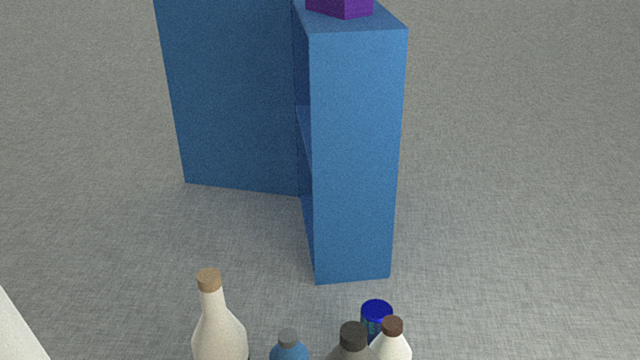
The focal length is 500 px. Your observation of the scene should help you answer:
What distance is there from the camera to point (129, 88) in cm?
210.3

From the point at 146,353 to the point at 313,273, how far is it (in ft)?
1.204

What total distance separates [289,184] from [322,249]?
36.1cm

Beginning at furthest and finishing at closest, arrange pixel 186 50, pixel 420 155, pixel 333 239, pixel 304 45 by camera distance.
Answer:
pixel 420 155
pixel 186 50
pixel 304 45
pixel 333 239

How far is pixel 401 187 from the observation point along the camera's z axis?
4.547 ft

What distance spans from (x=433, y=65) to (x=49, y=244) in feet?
5.752

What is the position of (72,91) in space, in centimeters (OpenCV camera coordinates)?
(-103.1, -37.0, 208.3)

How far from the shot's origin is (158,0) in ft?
3.817

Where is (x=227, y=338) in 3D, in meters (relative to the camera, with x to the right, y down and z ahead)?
(-0.123, 0.210, 0.664)

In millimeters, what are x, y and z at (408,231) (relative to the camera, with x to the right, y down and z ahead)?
(214, 124, 1212)

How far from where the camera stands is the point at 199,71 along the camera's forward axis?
1229mm

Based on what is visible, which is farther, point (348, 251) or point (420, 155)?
point (420, 155)

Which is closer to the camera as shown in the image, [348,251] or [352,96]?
[352,96]

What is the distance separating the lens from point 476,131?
169.2 cm

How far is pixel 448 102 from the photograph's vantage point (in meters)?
1.915

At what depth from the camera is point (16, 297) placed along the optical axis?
3.394 feet

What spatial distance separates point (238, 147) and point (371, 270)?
49.7 cm

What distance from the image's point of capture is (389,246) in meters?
1.025

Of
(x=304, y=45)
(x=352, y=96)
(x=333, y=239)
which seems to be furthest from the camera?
(x=304, y=45)

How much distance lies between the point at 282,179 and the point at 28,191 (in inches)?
28.27

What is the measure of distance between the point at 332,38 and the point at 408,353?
1.609 ft

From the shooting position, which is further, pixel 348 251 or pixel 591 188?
pixel 591 188

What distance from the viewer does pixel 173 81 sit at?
126.2cm
